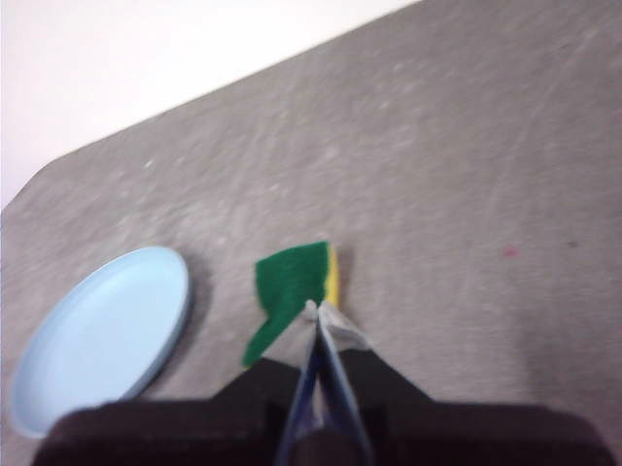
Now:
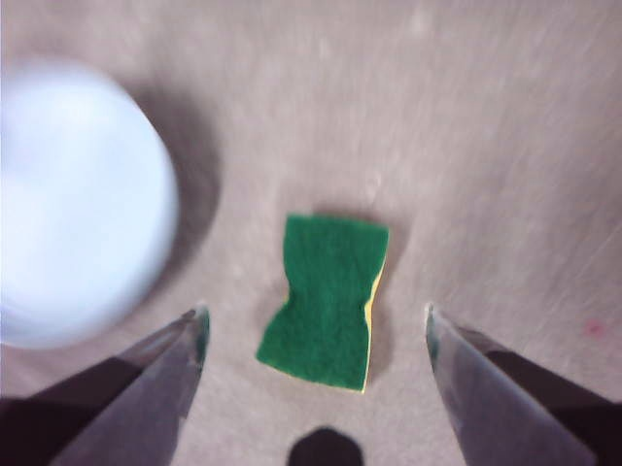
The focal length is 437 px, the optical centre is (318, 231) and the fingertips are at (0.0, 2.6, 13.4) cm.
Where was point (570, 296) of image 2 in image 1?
[481, 241]
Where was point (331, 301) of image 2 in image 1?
[292, 297]
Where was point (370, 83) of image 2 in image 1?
[307, 190]
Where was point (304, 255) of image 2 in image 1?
[269, 280]
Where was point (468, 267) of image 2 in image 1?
[402, 256]
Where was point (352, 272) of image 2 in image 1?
[305, 274]
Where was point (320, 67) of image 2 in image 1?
[273, 196]
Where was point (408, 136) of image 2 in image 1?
[338, 205]
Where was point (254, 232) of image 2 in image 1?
[241, 305]
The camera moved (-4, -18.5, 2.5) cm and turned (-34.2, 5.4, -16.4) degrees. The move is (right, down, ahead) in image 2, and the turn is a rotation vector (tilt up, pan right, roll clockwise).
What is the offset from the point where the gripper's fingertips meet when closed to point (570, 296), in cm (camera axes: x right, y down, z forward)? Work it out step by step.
Match in image 1: (481, 241)
Lens distortion: small
Corrected for the turn = (481, 241) rotated by (34.2, -5.4, 16.4) degrees = (486, 8)
Parallax in y = 8 - 296 = -288 px
Pixels from centre = 8 - 231 = -223 px
Depth = (focal length × move down - pixels from centre × move ahead) / parallax = (437 × (-18.5) - (-223) × 2.5) / (-288) = (-8084.5 - (-557.5)) / (-288) = -7527 / (-288) = 26.1 cm
Right of the camera ≈ 14.9 cm
Down from the camera ≈ 3.9 cm
Offset = (right, down, depth) - fingertips = (14.9, 3.9, 26.1) - (0.0, 2.6, 13.4) = (14.9, 1.3, 12.7) cm
Would closing now pinch that exact spot? no
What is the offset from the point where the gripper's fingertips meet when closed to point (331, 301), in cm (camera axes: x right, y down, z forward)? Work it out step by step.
Match in image 1: (292, 297)
Lens distortion: small
Corrected for the turn = (292, 297) rotated by (34.2, -5.4, 16.4) degrees = (266, 6)
Parallax in y = 6 - 301 = -295 px
Pixels from centre = 6 - 231 = -225 px
Depth = (focal length × move down - pixels from centre × move ahead) / parallax = (437 × (-18.5) - (-225) × 2.5) / (-295) = (-8084.5 - (-562.5)) / (-295) = -7522 / (-295) = 25.5 cm
Right of the camera = (x - centre x) × depth / focal length = (331 - 318) × 25.5 / 437 = 0.8 cm
Down from the camera = (y - centre y) × depth / focal length = (301 - 231) × 25.5 / 437 = 4.1 cm
Offset = (right, down, depth) - fingertips = (0.8, 4.1, 25.5) - (0.0, 2.6, 13.4) = (0.8, 1.5, 12.1) cm
Would closing now pinch that exact spot? no
